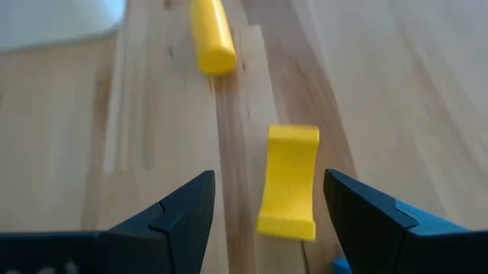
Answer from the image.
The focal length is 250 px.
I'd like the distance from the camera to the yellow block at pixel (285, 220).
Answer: 12.9 cm.
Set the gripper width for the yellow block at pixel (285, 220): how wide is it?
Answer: I'd put it at 2.8 cm.
